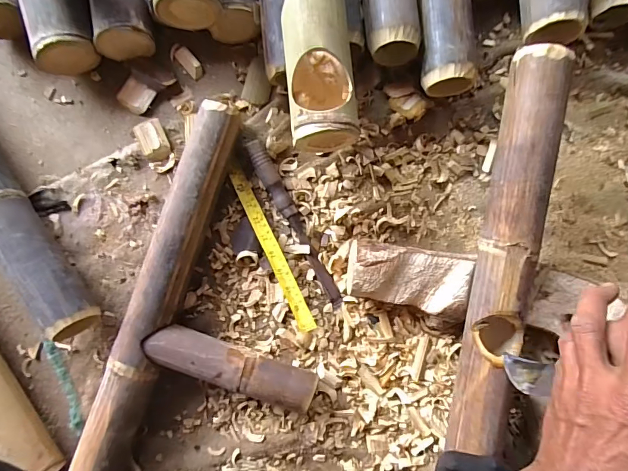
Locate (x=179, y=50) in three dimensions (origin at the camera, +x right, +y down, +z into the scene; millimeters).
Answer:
(-188, -259, 543)

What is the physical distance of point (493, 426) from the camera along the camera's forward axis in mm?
412

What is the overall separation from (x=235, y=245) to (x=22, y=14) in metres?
0.40

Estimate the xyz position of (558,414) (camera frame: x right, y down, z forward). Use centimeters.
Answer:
(19.2, 14.1, 30.6)

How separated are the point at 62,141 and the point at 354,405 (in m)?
0.54

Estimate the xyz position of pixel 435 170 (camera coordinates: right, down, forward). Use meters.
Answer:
(0.159, -0.085, 0.510)

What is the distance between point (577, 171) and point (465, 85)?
0.19 metres

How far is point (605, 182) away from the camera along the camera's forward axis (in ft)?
1.64

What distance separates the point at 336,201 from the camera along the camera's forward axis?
517 millimetres

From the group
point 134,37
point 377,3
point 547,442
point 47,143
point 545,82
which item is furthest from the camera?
point 47,143

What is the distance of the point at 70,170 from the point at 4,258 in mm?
145

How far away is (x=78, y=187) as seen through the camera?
21.08 inches

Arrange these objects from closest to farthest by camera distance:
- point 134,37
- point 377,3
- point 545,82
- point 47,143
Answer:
point 545,82, point 377,3, point 134,37, point 47,143

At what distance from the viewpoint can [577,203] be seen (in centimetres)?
50.1

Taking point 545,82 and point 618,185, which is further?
point 618,185

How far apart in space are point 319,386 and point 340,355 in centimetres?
4.7

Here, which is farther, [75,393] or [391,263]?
[75,393]

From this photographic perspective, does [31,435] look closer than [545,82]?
No

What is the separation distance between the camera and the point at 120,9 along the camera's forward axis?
484 mm

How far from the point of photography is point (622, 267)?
494 millimetres

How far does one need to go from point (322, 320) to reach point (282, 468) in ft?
0.65

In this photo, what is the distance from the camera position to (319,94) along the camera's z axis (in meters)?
0.46

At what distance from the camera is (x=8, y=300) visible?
0.54 metres
